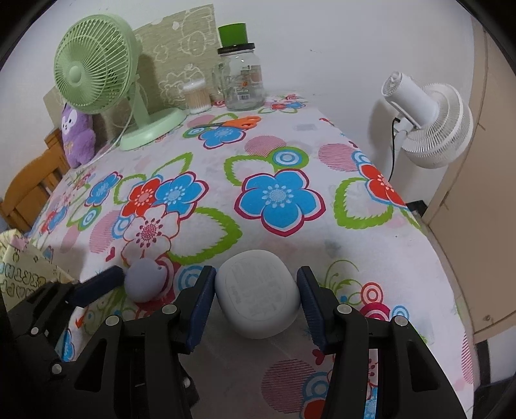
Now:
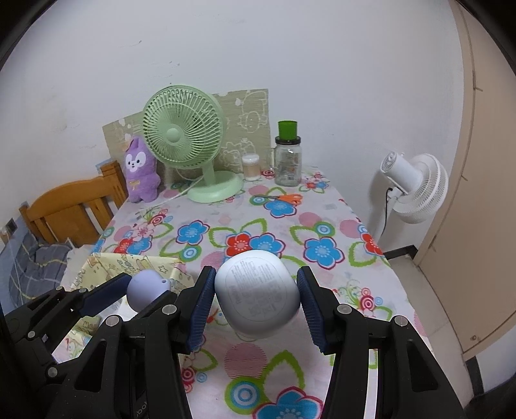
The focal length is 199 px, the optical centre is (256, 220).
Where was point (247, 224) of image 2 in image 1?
[166, 164]
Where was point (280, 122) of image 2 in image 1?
[221, 28]
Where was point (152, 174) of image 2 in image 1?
[85, 131]
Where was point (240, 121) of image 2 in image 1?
[181, 45]
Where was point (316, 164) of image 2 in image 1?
[294, 88]
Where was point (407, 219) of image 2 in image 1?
[420, 162]
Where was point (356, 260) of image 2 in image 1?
[352, 214]
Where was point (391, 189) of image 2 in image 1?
[398, 120]
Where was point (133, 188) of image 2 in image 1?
[69, 151]
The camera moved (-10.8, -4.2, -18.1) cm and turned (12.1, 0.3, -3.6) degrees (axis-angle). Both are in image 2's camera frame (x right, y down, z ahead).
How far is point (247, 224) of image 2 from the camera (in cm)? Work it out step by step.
Same point in image 1: (166, 164)
Lens distortion: too large to triangulate
Depth by eye ~ 45.2 cm
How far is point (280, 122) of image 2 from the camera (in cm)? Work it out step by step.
Same point in image 1: (221, 28)
Lens distortion: too large to triangulate
Depth by eye ~ 48.2 cm
